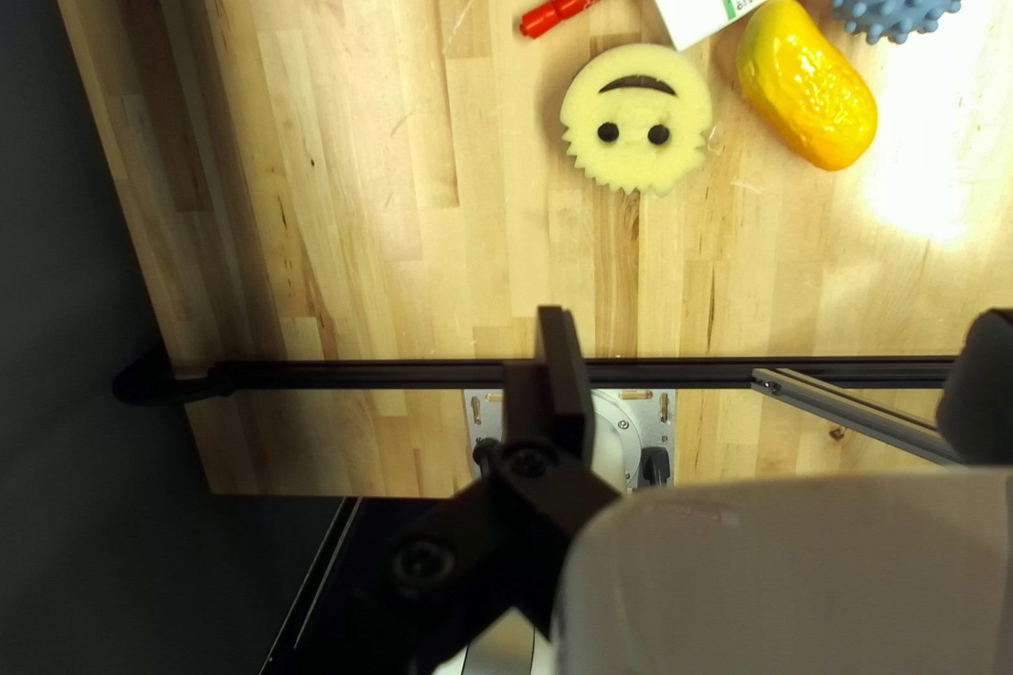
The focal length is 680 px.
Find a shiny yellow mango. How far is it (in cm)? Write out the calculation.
Position in the image: (810, 90)
Edge pixels: (749, 22), (860, 155)
Apparent span = √((860 − 749)² + (155 − 22)²) = 173 px
Actual span ≈ 11.4 cm
Distance from the camera = focal length × actual span / apparent span = 680 × 11.4 / 173 = 44.8 cm
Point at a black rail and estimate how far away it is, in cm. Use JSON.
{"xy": [383, 374], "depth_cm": 61.4}
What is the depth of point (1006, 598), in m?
0.07
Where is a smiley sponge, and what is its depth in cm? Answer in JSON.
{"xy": [640, 117], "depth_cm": 47.0}
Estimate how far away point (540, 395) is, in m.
0.12
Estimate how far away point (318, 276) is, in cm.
59.5
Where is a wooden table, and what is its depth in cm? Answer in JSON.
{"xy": [357, 239], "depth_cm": 57.5}
